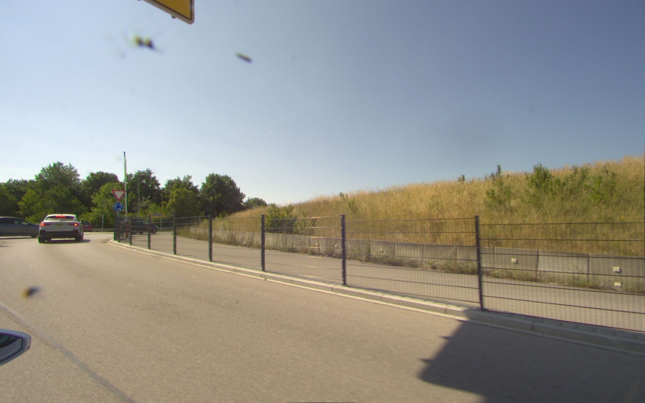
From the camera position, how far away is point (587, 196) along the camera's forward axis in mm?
14411

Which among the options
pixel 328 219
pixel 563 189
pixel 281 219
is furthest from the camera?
pixel 328 219

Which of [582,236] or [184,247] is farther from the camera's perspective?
[184,247]

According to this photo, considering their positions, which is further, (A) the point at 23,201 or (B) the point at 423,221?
(A) the point at 23,201

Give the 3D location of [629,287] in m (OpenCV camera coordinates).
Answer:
(6.66, 1.68, 7.17)

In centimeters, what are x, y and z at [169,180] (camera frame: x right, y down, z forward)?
(-3667, -624, 7866)

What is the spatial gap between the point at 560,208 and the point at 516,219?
2.64m

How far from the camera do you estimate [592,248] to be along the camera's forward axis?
10.8 metres

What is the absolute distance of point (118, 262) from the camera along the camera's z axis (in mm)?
10023

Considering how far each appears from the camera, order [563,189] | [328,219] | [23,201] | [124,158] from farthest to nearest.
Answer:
[23,201], [124,158], [328,219], [563,189]

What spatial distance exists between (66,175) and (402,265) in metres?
90.6

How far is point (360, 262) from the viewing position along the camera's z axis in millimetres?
11074

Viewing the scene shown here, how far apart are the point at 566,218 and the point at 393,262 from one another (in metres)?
7.44

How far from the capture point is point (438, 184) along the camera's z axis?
75.6 ft

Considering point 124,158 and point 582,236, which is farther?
point 124,158

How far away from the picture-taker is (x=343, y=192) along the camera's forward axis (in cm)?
2810

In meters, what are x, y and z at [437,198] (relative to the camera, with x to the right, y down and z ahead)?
(6.08, -0.47, 17.43)

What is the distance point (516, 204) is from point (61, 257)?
16.3 meters

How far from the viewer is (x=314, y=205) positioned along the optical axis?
81.7 feet

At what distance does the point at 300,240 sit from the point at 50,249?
34.0 feet

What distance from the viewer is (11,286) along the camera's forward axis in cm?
662

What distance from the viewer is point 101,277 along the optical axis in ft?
25.1

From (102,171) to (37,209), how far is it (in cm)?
1998
